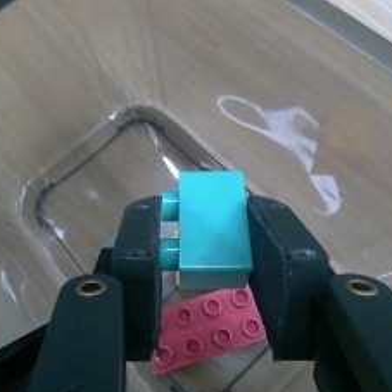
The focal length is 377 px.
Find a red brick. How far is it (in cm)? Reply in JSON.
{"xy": [211, 329], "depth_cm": 19.8}
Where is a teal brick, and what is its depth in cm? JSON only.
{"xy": [211, 226], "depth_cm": 10.5}
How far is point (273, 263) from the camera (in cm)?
8.1
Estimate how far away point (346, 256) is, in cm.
22.0
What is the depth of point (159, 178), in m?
0.25
